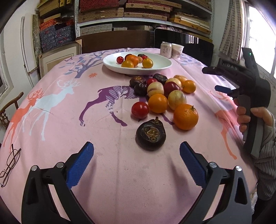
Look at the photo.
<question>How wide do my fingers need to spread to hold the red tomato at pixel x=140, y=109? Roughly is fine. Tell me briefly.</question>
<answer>My estimate is 3 cm.</answer>
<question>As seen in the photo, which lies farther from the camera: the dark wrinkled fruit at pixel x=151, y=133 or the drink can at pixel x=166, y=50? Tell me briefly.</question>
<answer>That would be the drink can.</answer>
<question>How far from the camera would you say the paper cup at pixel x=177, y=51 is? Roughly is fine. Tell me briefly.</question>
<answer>47 cm from the camera.</answer>
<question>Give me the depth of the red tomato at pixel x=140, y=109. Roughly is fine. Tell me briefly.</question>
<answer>It's roughly 18 cm from the lens.</answer>
